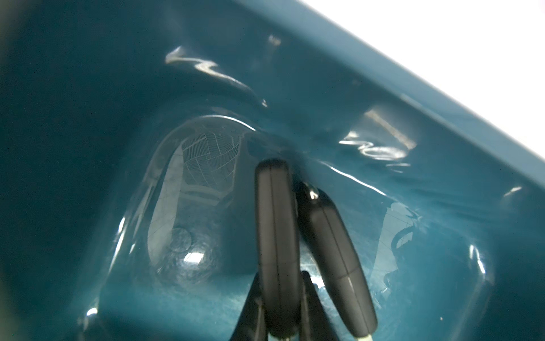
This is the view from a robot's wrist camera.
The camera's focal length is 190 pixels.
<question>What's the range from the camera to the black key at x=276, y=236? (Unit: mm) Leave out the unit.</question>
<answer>65</answer>
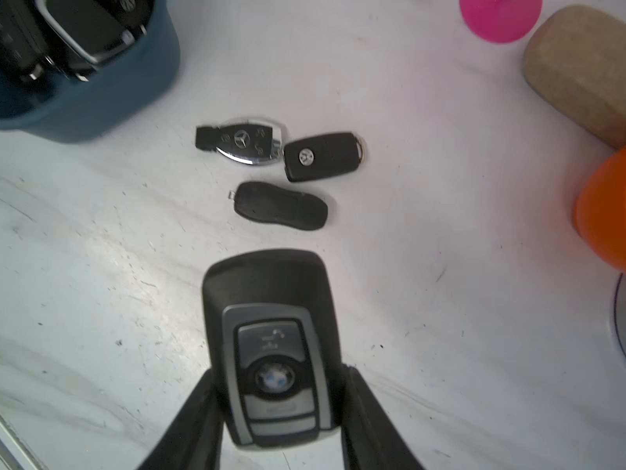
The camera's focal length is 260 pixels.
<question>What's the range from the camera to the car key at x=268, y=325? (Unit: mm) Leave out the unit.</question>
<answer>71</answer>
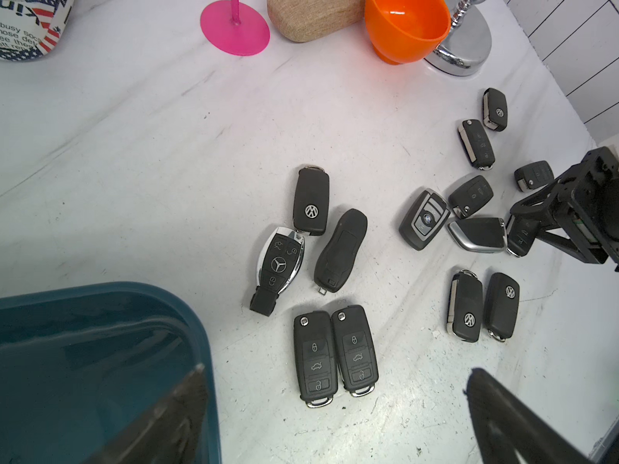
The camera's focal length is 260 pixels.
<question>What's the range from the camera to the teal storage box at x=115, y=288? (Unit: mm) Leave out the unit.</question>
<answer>152</answer>
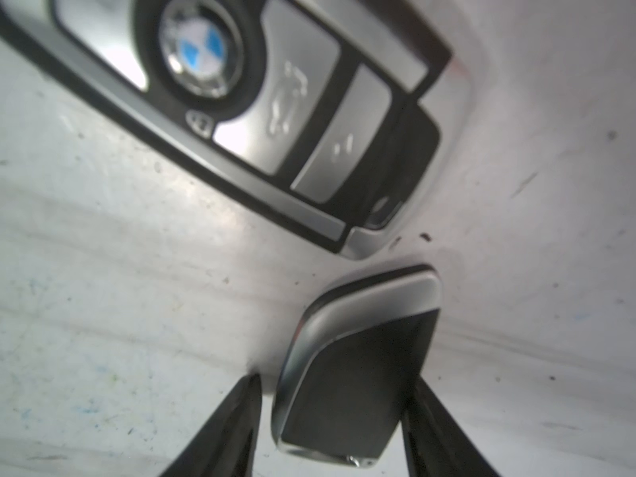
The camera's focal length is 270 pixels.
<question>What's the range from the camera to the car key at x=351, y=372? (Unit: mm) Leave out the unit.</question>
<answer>76</answer>
